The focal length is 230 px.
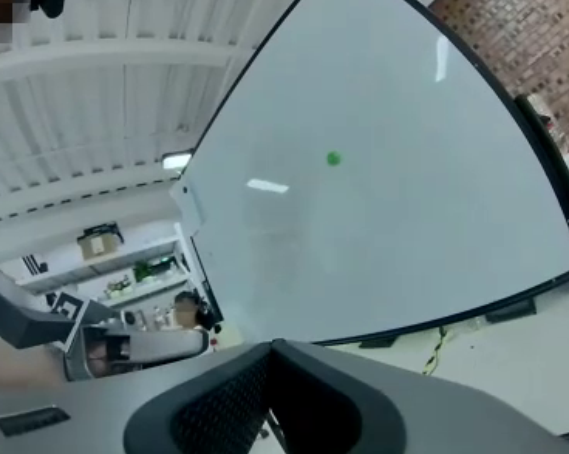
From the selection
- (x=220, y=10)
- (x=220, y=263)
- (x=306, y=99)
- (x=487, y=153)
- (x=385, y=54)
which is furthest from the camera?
(x=220, y=10)

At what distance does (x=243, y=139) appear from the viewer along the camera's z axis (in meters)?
0.836

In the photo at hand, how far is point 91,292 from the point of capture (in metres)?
2.180

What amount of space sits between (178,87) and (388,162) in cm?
239.9

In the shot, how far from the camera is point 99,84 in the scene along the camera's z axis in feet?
5.039

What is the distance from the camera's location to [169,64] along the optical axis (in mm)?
1747

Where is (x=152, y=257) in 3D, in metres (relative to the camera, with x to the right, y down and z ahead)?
(-1.642, 0.384, 2.652)

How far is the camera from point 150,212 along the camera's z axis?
320.8cm

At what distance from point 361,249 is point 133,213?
11.377ft

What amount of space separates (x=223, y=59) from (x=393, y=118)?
6.550 feet

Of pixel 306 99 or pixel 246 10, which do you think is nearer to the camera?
pixel 306 99

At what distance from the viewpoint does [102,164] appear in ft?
7.984

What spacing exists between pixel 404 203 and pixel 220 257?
32.66 inches

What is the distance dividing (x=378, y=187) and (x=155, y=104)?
8.270 feet

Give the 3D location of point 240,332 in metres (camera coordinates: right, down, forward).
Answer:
(-0.210, 0.513, 1.063)

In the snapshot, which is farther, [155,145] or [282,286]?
[155,145]

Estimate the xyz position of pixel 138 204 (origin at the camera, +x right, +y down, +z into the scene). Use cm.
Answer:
(-219.5, -33.0, 313.9)

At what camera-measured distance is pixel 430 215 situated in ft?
1.599

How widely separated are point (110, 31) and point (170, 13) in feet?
1.630

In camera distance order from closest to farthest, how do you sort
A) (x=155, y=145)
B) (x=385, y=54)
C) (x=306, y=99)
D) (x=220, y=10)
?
(x=385, y=54) → (x=306, y=99) → (x=220, y=10) → (x=155, y=145)

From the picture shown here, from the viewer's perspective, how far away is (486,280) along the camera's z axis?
0.418 m

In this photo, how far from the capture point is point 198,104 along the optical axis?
94.24 inches
